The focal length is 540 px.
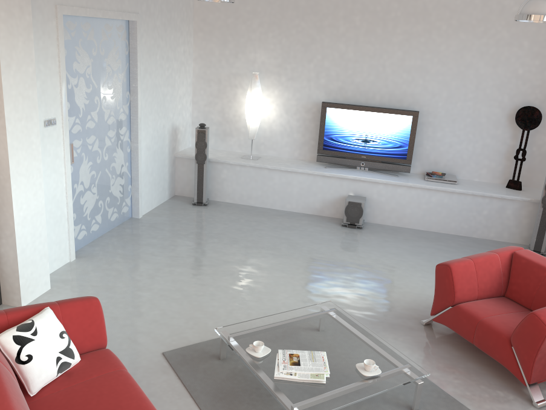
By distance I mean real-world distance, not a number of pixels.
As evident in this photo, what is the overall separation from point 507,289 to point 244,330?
2.41m

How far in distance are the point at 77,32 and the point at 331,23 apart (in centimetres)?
357

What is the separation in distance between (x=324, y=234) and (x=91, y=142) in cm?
307

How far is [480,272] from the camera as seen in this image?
15.2 ft

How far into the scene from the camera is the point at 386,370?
369 cm

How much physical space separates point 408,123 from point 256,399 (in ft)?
16.0

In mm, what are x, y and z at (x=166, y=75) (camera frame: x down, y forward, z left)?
(-1769, 7371, 1455)

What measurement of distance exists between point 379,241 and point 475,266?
2302mm

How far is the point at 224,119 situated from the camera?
27.3 ft

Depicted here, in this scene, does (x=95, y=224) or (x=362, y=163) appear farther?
(x=362, y=163)

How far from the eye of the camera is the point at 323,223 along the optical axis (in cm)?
741

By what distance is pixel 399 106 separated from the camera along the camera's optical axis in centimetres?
762

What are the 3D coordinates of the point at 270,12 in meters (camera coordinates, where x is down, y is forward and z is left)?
(-2.75, 7.70, 0.03)

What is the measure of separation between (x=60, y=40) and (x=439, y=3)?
483cm

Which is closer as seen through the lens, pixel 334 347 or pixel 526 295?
pixel 334 347

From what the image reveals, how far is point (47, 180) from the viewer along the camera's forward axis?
17.0 ft

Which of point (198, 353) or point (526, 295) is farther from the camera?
point (526, 295)

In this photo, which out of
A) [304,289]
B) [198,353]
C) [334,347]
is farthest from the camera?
[304,289]

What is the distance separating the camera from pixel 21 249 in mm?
4632

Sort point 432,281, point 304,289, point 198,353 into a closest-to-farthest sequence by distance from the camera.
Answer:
point 198,353, point 304,289, point 432,281

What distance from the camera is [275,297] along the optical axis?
5.23m

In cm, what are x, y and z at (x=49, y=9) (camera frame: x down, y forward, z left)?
(-176, 488, 201)

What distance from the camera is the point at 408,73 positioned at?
7468mm
